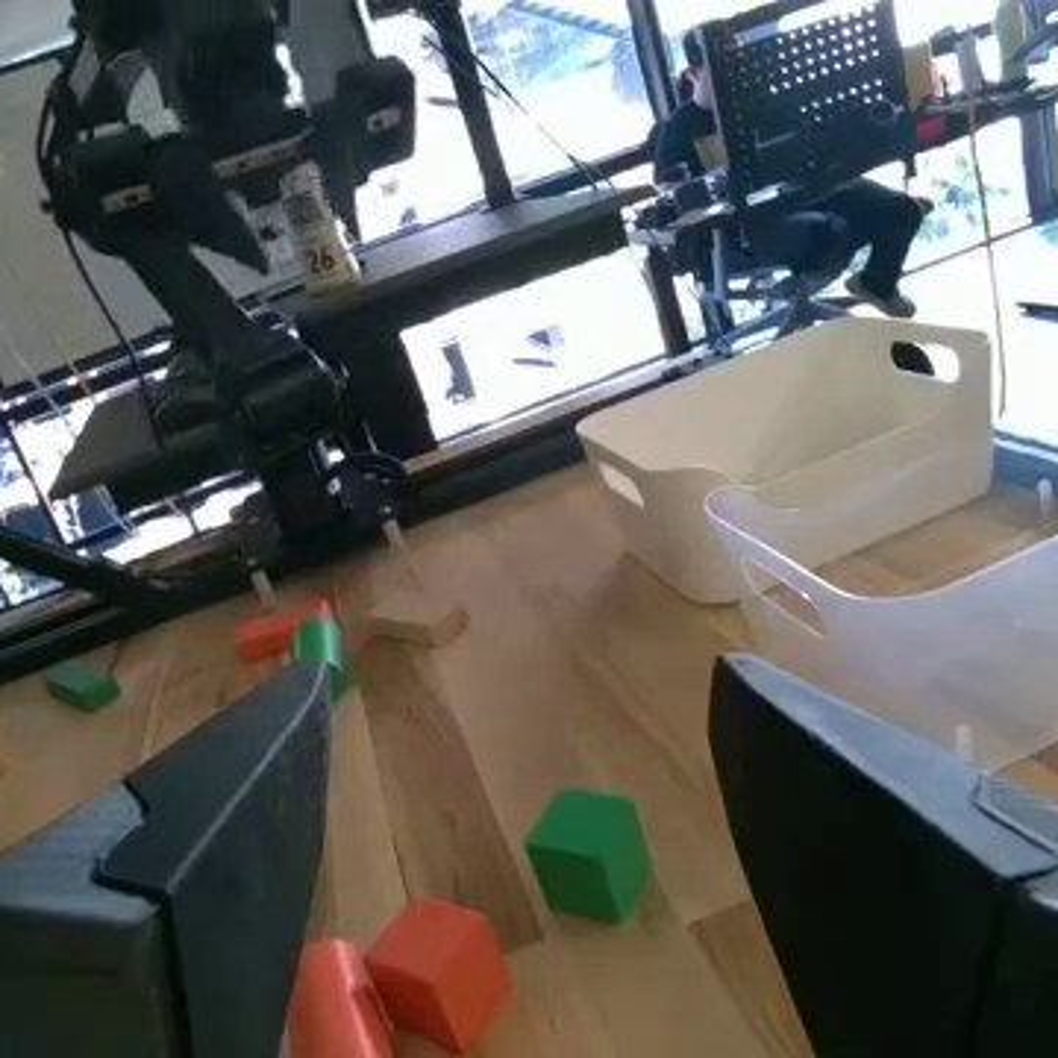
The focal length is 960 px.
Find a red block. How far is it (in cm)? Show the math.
Pixel: (439, 965)
Edge pixels: (387, 932), (495, 1013)
Apparent size = √((495 − 387)² + (1013 − 932)²) = 135 px
Actual size ≈ 4.2 cm
Distance = focal length × actual size / apparent size = 960 × 4.2 / 135 = 29.9 cm
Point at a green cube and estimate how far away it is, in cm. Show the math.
Pixel: (589, 856)
Edge pixels: (587, 794), (587, 918)
Apparent size = 918 − 794 = 124 px
Actual size ≈ 4.1 cm
Distance = focal length × actual size / apparent size = 960 × 4.1 / 124 = 31.7 cm
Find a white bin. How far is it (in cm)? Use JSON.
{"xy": [806, 421], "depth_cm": 61.3}
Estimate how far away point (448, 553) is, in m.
0.682
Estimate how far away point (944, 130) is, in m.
2.251
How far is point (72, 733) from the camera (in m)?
0.609
